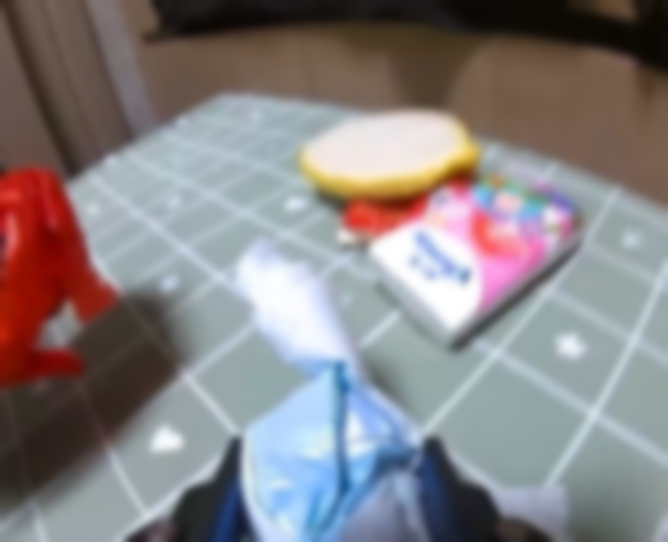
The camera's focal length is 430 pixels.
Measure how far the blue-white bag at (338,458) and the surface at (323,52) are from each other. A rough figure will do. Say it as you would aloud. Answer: Forty-one centimetres.
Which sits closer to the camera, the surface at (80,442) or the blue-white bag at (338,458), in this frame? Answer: The blue-white bag at (338,458).
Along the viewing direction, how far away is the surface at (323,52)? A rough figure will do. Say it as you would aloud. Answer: Forty centimetres.
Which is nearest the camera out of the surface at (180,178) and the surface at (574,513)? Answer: The surface at (574,513).
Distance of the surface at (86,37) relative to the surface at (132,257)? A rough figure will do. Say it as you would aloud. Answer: Sixty-five centimetres.
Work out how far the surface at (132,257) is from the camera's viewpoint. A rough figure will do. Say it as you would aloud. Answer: Twenty-eight centimetres.
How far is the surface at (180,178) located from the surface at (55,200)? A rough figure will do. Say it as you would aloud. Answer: Twenty-two centimetres.
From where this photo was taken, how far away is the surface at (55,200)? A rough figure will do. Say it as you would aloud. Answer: Fifteen centimetres.
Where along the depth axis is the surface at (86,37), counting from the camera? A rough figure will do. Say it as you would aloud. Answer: Sixty-three centimetres.
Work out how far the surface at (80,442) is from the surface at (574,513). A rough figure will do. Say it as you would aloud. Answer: Twenty-one centimetres.
